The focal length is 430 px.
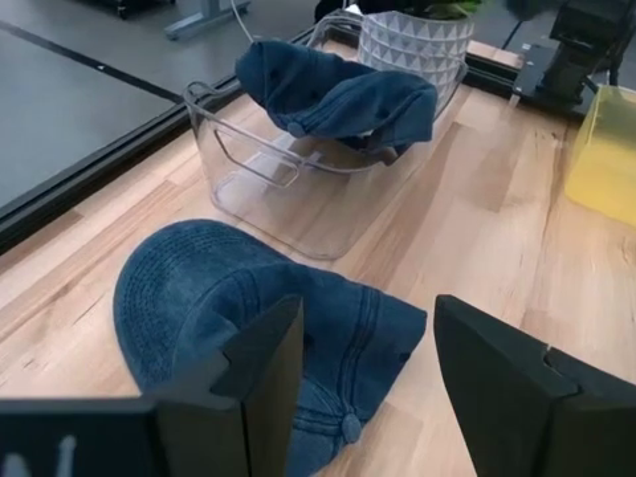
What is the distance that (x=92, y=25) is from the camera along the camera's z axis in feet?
8.413

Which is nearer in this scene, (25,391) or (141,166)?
(25,391)

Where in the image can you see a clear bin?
(282, 186)

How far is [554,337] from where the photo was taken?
342 millimetres

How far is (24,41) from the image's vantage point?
233.9 centimetres

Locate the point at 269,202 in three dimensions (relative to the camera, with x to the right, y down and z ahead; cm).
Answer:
(-4.1, -3.1, 37.1)

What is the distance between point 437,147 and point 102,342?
1.341 feet

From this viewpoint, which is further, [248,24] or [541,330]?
[248,24]

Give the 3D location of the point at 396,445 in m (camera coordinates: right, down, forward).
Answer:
(0.051, 0.134, 0.272)

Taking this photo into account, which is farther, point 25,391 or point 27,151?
point 27,151

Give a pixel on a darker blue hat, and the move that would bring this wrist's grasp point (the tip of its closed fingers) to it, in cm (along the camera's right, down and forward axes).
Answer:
[335,98], offset (0.0, -12.9, 22.5)

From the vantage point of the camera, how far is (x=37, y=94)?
2006 mm

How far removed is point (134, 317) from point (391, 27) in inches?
15.55

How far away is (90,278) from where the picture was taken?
0.338 meters

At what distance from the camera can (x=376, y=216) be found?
420 mm

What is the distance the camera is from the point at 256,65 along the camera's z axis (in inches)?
14.87

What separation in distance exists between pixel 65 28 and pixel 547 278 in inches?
116.97

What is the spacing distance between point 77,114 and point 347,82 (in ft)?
6.488

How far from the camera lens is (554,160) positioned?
0.524 meters
